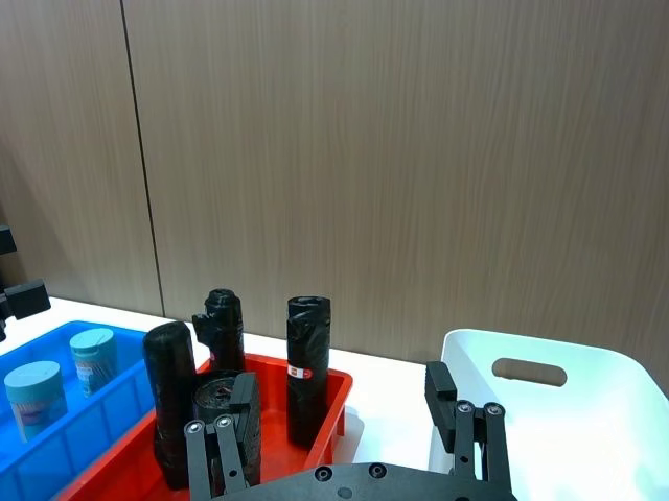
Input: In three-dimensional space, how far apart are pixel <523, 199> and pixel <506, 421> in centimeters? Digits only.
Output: 26.6
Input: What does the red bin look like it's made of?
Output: It looks like it's made of plastic.
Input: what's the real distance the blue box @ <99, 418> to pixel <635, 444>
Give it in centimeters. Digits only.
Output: 53.8
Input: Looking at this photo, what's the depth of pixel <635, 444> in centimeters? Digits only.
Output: 39.5
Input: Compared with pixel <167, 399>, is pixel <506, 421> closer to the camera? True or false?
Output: False
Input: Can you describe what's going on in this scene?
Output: Several open bins sit on a white surface in front of a wood-grain panelled wall. Some hold items such as light blue containers and black rolls, while the white one on the right has a cut-out handle. Dark gripper parts reach in from the bottom and the left edge.
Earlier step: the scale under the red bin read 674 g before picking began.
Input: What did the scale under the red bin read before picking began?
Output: It read 674 g.
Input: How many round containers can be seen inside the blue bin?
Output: There are two round containers in the blue bin.
